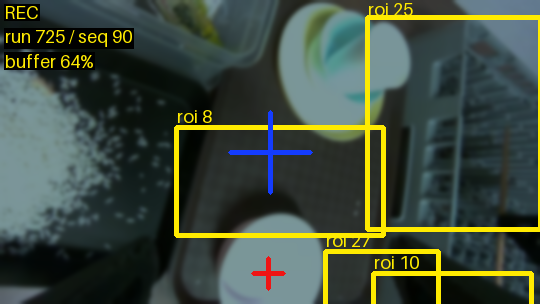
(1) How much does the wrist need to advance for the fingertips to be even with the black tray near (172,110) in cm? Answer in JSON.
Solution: {"answer_cm": 19.8}
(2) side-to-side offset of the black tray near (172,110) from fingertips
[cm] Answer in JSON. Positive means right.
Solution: {"right_cm": -10.1}
